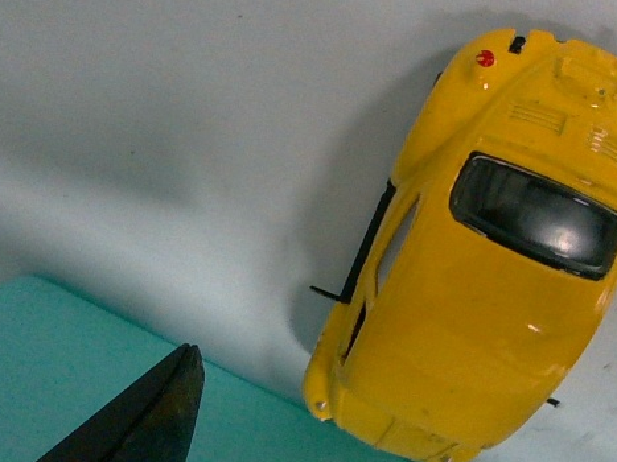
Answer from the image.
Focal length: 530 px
| the toy @ x=531, y=189 horizontal side vs hand | right |
